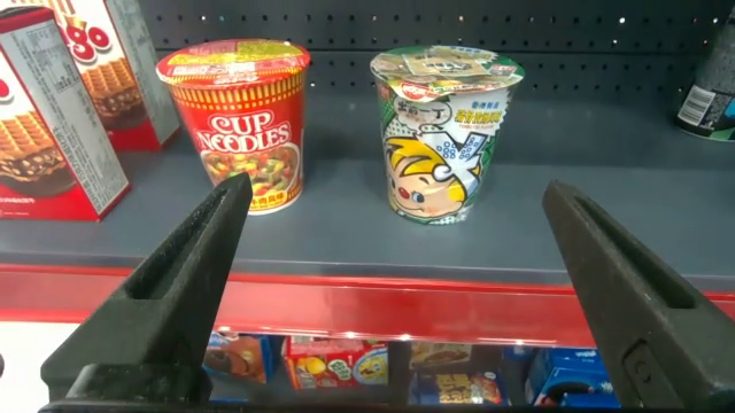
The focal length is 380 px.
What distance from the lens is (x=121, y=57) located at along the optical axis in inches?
11.77

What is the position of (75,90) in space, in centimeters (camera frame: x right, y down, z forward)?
(-19.2, -8.0, 24.3)

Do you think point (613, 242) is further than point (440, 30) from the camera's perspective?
No

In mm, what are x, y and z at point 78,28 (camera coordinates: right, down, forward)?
(-222, -142, 284)

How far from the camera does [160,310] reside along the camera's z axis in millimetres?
73

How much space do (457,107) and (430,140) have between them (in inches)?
1.01

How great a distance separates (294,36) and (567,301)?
0.389 m

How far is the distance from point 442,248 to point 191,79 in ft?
0.602

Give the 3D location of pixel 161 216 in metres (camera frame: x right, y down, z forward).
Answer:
(-0.153, 0.003, 0.277)

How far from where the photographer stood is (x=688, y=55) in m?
0.426

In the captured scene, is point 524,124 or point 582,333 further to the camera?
point 524,124

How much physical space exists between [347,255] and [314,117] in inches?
8.85

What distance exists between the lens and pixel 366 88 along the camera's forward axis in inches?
18.13

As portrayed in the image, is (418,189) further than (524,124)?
No

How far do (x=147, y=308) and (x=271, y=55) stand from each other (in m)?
0.211

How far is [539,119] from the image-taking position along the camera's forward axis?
1.357 ft

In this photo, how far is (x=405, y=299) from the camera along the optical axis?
0.773 feet

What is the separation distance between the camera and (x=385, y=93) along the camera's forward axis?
225 millimetres

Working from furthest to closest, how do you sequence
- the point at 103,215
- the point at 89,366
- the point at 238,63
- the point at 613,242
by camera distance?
1. the point at 103,215
2. the point at 238,63
3. the point at 613,242
4. the point at 89,366

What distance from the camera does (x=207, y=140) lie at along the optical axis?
0.769 feet

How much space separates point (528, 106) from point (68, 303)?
0.479m

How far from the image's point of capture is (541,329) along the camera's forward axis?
9.42 inches

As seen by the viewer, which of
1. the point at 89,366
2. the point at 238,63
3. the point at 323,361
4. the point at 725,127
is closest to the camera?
the point at 89,366
